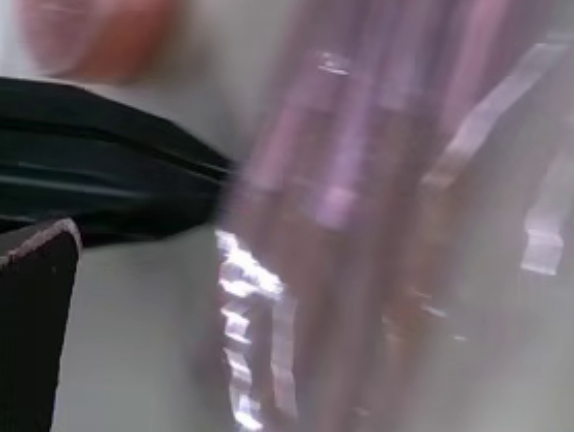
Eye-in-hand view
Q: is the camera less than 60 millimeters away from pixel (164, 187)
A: no
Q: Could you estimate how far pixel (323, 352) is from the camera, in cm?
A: Its depth is about 14.1 centimeters.
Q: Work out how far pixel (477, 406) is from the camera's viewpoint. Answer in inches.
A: 4.7 inches or so.
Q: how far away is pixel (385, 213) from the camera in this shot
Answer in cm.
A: 12.7 centimeters from the camera.
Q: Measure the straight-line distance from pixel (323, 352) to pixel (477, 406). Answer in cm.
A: I'd say 3.0 centimeters.
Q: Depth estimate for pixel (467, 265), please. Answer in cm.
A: Roughly 11.9 centimeters.
